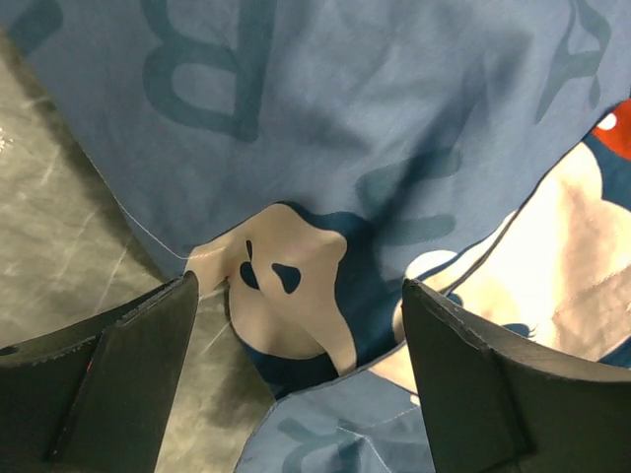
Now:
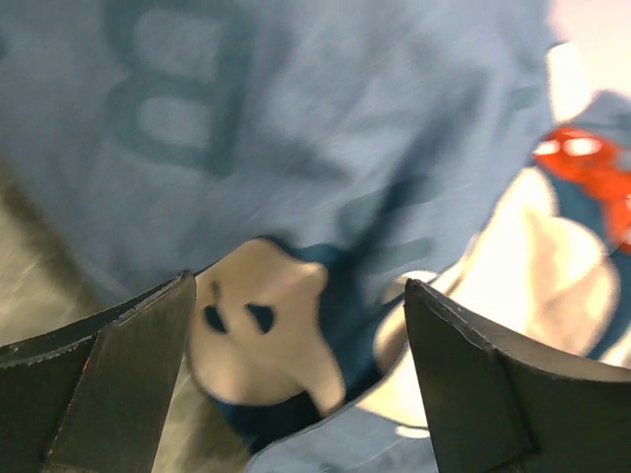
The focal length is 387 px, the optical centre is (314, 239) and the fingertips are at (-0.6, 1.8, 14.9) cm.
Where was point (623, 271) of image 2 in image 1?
out of view
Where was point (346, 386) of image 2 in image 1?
[357, 352]
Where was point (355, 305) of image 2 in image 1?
[373, 276]
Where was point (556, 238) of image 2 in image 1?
[601, 223]
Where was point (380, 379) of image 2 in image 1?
[392, 349]
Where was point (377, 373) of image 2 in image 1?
[393, 342]
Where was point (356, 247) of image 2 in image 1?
[377, 218]
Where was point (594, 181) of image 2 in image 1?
out of view
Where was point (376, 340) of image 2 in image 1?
[393, 313]
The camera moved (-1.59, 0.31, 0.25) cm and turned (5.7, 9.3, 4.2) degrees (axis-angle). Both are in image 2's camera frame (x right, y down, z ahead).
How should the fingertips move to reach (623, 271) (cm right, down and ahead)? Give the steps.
In image 1: out of view, so can't triangulate
Estimated depth ≈ 16.0 cm
Right of the camera ≈ 13.0 cm
Down from the camera ≈ 1.4 cm
Offset = (right, down, depth) - fingertips = (13.0, 1.4, 16.0) - (-0.6, 1.8, 14.9) = (13.6, -0.4, 1.1) cm
Between the fingers? no
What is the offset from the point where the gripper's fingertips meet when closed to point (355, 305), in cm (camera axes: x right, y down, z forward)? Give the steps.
In image 1: (373, 276)
Lens distortion: small
With the camera's turn undone = (373, 276) rotated by (-5.7, -9.3, -4.2) degrees = (314, 313)
Shift in x = 314 - 355 = -41 px
Pixels from centre = 314 - 314 = 0 px
Depth = (focal length * move right - pixels from centre * move ahead) / shift = (387 * (-1.59) - 0 * 0.25) / (-41) = (-615.33 - 0) / (-41) = -615.33 / (-41) = 15.0 cm
Right of the camera = (x - centre x) * depth / focal length = (355 - 314) * 15.0 / 387 = 1.6 cm
Down from the camera = (y - centre y) * depth / focal length = (305 - 239) * 15.0 / 387 = 2.6 cm
Offset = (right, down, depth) - fingertips = (1.6, 2.6, 15.0) - (-0.6, 1.8, 14.9) = (2.2, 0.8, 0.1) cm
Between the fingers? maybe
